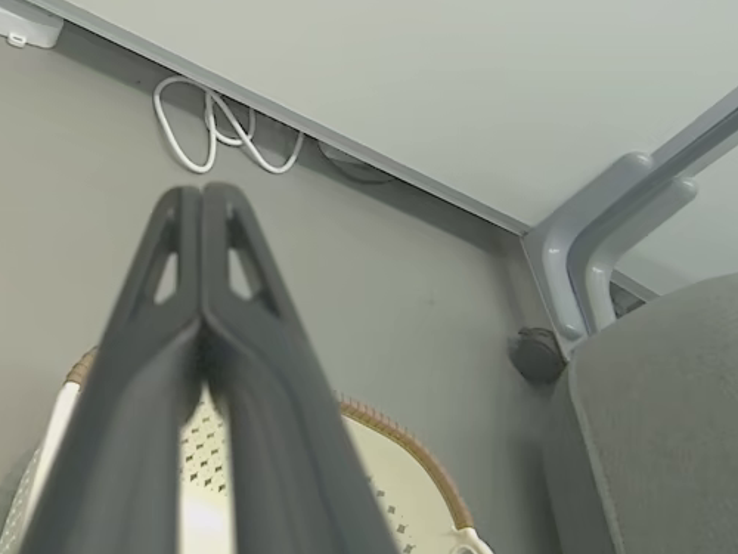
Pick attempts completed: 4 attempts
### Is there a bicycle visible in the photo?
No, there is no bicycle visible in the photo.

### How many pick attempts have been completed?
A total of 4 pick attempts have been completed.

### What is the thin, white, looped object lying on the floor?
It appears to be a white cable.

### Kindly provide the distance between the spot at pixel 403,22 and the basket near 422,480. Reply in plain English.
From the spot at pixel 403,22 to the basket near 422,480 it is 45.7 cm.

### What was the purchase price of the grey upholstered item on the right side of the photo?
The purchase price of the grey upholstered item cannot be determined from the photo.

